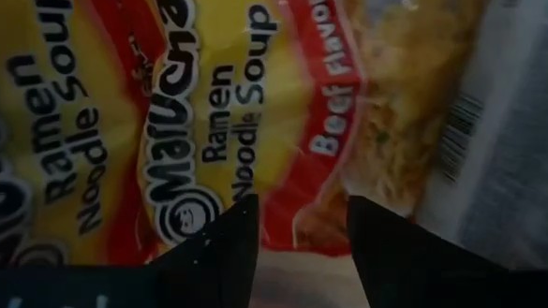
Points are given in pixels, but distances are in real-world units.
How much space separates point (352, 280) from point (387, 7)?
0.149m

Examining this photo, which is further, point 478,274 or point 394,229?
point 394,229

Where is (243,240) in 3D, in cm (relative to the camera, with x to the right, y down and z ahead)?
(-0.8, 2.2, 7.7)

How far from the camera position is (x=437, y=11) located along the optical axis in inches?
4.57

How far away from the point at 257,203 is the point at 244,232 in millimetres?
22

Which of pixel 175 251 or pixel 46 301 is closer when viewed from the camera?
pixel 46 301

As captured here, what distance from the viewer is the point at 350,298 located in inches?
7.38

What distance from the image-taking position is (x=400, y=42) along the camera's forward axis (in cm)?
12.2

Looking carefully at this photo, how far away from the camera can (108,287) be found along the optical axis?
3.4 centimetres

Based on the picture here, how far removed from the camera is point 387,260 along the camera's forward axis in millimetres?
74

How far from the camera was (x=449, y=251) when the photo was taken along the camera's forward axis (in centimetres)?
6.4

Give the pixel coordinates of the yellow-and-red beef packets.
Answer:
(212,107)

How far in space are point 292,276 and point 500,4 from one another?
17.0 centimetres

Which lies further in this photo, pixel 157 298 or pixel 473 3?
pixel 473 3

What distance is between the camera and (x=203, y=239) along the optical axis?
69 mm

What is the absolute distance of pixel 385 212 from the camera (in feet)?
0.278

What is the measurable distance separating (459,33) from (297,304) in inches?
6.93

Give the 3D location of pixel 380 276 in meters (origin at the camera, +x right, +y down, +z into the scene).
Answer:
(0.028, 0.032, 0.078)
